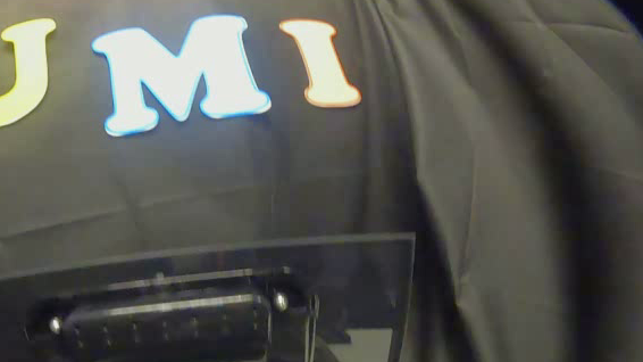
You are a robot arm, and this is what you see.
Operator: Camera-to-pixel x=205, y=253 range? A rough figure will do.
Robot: 0.20 metres
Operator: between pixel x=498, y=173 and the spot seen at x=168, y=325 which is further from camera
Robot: pixel x=498, y=173
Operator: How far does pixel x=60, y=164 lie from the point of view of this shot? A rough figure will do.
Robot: 0.61 metres
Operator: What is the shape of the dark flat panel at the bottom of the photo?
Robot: Rectangular, with straight edges
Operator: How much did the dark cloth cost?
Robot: The photo can't show what the cloth cost.
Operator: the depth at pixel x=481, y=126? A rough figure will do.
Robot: 0.83 metres
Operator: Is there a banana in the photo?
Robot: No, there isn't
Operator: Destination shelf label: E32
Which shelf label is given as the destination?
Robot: The destination shelf label is E32.
